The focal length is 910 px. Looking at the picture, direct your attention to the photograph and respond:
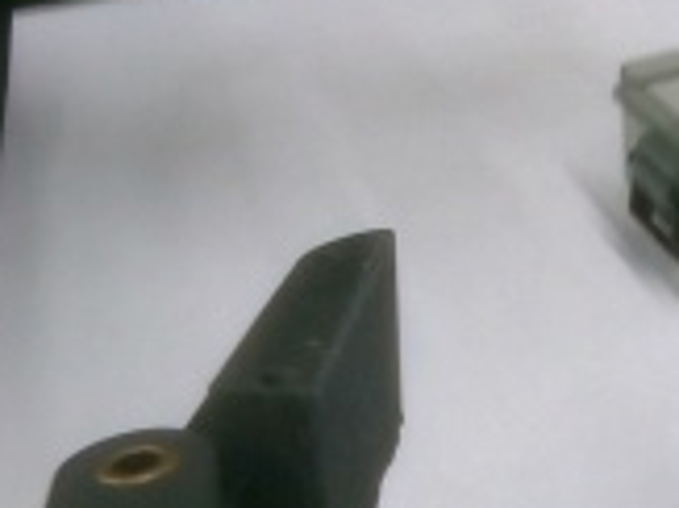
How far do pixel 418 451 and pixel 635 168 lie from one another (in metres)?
0.103

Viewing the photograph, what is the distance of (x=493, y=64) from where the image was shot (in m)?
0.368

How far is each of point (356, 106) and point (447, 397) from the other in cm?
16.1

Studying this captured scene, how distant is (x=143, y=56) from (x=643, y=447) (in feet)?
0.986

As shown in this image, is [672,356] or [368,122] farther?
[368,122]

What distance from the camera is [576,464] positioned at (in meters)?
0.205

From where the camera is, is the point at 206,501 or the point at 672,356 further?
the point at 672,356

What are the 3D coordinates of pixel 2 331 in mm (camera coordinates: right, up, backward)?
(-94, -22, -287)

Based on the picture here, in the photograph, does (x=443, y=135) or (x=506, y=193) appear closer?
(x=506, y=193)

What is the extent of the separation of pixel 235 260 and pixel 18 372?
0.218ft

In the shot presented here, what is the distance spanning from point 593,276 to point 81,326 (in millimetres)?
148

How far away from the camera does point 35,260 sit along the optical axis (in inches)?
12.28

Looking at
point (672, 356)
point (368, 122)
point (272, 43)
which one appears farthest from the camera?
point (272, 43)

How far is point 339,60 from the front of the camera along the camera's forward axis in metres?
0.391

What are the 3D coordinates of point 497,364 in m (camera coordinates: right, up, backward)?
(0.042, -0.029, -0.235)

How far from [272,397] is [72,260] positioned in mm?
250

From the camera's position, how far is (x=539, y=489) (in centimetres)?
20.2

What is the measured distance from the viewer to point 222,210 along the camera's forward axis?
0.317m

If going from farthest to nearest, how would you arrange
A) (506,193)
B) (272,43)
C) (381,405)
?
(272,43), (506,193), (381,405)

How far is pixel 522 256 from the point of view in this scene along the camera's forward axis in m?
0.267

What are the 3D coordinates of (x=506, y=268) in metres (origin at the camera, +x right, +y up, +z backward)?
(0.050, -0.004, -0.265)

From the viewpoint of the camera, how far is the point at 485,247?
0.900 feet

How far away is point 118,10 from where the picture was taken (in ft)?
1.541
